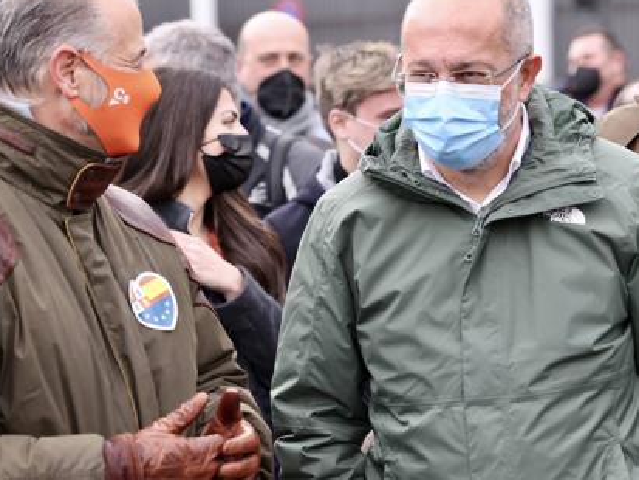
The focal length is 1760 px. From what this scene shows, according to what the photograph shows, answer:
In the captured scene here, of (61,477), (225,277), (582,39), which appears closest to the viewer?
(61,477)

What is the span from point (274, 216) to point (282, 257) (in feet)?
2.13

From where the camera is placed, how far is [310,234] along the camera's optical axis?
4219 mm

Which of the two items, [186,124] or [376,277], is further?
[186,124]

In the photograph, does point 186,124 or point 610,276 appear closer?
point 610,276

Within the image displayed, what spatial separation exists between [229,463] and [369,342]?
48 cm

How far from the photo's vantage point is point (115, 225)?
4.19 metres

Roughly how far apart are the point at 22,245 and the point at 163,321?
46 centimetres

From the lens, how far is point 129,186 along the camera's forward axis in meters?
5.56

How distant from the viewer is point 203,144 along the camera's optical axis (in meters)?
5.62

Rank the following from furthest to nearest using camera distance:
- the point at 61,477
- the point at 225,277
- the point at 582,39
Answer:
the point at 582,39
the point at 225,277
the point at 61,477

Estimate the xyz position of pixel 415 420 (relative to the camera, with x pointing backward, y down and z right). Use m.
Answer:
(-4.02, 0.41, 0.22)

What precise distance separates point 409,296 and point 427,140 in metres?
0.36

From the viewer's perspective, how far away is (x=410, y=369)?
4027 mm

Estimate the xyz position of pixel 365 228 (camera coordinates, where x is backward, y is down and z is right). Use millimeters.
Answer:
(-4123, -27, 108)

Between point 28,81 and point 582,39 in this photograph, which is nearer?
point 28,81

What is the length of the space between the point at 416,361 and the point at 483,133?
0.54 m

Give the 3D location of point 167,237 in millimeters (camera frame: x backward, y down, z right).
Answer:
(-4375, -6, -376)

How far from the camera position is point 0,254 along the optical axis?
374 centimetres

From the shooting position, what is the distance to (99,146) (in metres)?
3.96

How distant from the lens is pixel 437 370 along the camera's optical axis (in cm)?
400

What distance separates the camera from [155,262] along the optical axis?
4.24 metres

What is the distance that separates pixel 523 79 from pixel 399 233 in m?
0.49
